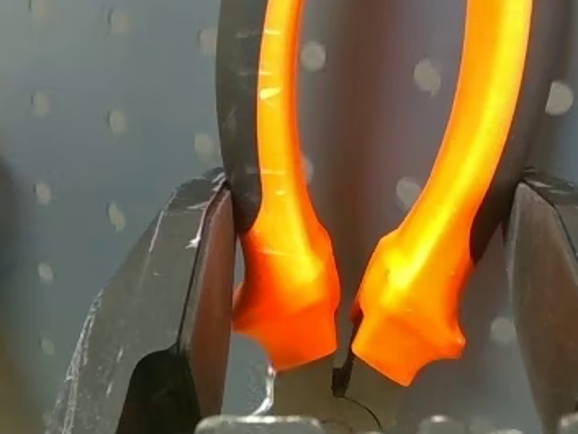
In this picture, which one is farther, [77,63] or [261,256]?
[77,63]

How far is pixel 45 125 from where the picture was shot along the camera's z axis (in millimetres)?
177

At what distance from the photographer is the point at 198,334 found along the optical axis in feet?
0.32

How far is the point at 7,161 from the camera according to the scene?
187 millimetres

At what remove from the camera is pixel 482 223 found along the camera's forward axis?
0.12 metres

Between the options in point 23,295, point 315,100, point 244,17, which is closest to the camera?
point 244,17

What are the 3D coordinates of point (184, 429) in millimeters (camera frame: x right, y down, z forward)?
(-15, 30, 98)

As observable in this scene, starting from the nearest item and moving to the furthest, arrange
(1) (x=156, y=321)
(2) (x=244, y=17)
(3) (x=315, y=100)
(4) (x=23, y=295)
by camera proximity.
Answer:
(1) (x=156, y=321), (2) (x=244, y=17), (3) (x=315, y=100), (4) (x=23, y=295)

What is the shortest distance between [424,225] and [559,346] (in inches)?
1.28

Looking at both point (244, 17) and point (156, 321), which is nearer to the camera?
point (156, 321)

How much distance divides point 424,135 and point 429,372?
0.182ft

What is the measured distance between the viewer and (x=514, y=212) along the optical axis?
125 millimetres

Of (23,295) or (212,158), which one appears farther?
(23,295)

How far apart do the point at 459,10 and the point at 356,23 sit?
0.071ft

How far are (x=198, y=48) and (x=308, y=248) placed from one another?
5.7 cm

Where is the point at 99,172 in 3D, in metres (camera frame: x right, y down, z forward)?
(-0.050, -0.012, 0.174)

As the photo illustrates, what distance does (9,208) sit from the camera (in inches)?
7.60

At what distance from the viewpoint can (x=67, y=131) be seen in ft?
0.57

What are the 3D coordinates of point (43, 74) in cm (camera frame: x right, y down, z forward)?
(-6.5, -3.8, 17.2)

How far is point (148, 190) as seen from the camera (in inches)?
6.66

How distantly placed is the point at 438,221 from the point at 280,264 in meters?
0.03

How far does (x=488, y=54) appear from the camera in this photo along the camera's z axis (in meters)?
0.12

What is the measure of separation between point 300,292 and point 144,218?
63 millimetres
